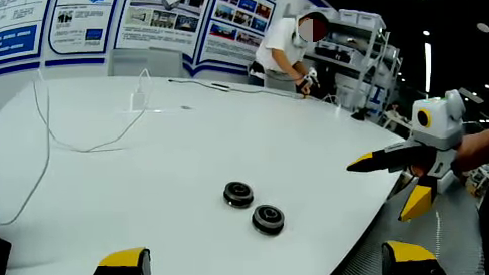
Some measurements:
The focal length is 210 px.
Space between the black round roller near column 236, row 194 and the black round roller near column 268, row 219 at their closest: 2 centimeters
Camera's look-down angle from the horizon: 21°
